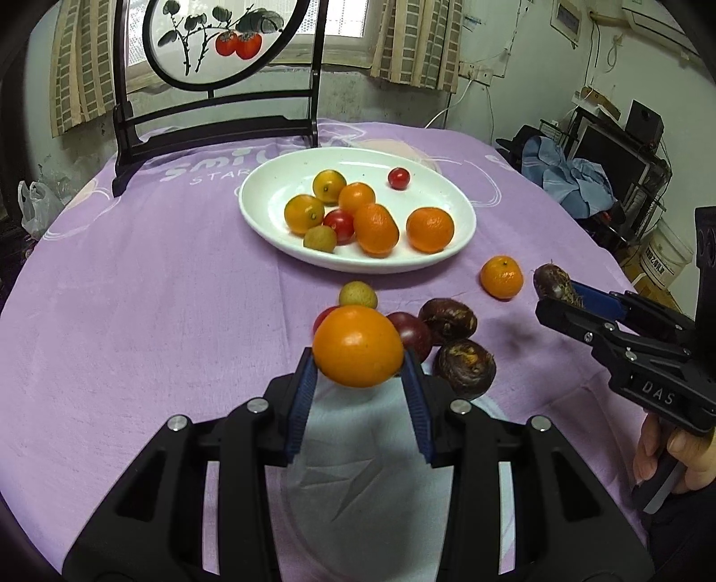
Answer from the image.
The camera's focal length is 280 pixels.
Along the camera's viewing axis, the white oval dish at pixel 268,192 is 29.2 centimetres out.
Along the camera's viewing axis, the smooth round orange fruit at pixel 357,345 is 10.0 centimetres out.
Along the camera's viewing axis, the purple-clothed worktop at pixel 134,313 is 16.9 centimetres out.
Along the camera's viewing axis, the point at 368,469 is 13.1 centimetres out.
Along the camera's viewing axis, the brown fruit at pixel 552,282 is 13.7 centimetres out.
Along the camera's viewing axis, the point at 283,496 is 11.3 centimetres out.
